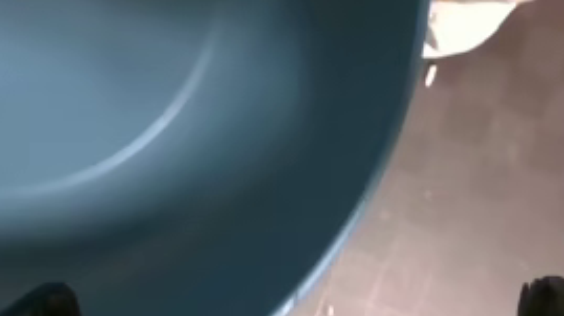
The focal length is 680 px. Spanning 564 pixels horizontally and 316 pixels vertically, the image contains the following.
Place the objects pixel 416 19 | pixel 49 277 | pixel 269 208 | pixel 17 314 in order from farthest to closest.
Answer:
pixel 49 277 → pixel 269 208 → pixel 416 19 → pixel 17 314

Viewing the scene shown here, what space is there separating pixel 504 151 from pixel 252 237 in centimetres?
7.5

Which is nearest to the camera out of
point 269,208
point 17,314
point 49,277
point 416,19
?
point 17,314

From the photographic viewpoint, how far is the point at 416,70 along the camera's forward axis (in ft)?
0.428

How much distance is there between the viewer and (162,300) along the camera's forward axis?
0.163 m

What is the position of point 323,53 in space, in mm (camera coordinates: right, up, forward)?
(9, 24, 150)

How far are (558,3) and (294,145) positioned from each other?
83mm

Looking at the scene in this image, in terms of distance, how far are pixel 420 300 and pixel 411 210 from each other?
1.02 inches

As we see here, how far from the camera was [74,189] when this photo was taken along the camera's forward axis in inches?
7.15

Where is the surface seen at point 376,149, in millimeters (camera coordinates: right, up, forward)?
(19, 2, 134)

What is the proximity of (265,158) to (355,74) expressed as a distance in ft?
0.107

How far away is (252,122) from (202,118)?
1.5 centimetres

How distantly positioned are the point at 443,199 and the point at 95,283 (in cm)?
9.3

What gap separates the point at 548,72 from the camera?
17.9 centimetres

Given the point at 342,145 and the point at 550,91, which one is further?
the point at 550,91

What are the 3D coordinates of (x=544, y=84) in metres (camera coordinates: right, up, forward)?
(0.071, 0.020, 0.180)

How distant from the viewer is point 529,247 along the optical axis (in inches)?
7.49

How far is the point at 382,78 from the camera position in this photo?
5.36 inches

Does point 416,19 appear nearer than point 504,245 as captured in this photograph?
Yes

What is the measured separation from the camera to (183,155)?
0.177 m

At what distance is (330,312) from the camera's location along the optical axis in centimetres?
19.4

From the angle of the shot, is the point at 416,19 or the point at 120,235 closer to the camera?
the point at 416,19

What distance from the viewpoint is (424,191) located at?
186 millimetres
